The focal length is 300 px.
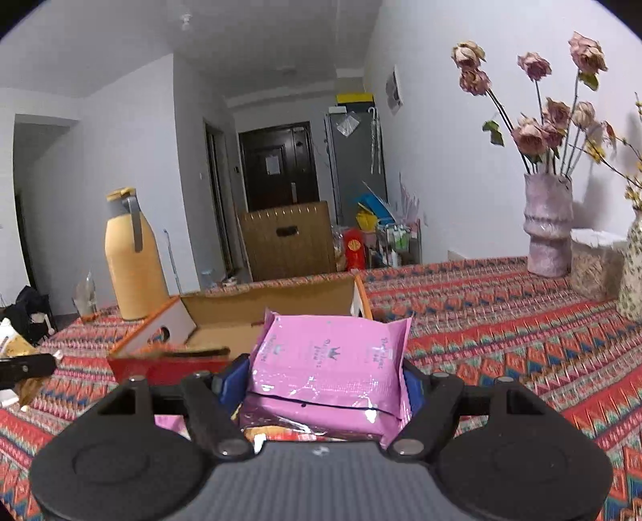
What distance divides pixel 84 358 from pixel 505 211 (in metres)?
1.30

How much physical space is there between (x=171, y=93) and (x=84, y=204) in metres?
1.55

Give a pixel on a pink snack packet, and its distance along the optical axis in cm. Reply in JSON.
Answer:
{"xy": [329, 357], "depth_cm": 12.5}

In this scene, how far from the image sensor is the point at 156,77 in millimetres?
2075

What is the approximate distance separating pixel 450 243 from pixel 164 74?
298.6cm

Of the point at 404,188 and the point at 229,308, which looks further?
the point at 404,188

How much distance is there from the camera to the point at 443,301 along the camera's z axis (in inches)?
20.00

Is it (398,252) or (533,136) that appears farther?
(398,252)

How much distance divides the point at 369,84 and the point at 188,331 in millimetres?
3310

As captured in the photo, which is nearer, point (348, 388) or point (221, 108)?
point (348, 388)

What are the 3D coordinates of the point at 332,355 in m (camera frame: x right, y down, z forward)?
(0.004, 0.028, 0.125)

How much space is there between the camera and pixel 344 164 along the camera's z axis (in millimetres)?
2860

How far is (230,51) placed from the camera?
2.35m

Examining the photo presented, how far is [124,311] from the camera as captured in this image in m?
0.60

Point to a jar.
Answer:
(596,265)

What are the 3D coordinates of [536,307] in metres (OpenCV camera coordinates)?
(0.375, 0.032, 0.424)

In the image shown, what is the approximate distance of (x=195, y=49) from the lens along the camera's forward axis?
6.860ft

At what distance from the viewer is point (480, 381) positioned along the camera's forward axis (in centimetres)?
28.8

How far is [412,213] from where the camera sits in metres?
2.12
